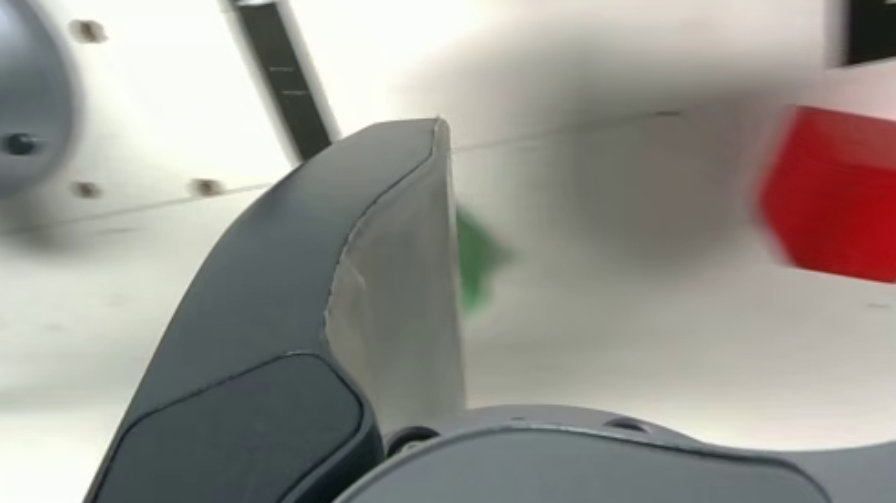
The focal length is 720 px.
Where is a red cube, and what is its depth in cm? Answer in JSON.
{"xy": [858, 195], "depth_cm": 20.8}
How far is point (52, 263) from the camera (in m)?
0.31
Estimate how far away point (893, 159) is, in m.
0.21
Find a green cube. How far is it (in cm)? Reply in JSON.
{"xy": [480, 261], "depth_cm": 28.6}
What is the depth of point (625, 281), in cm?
28.5
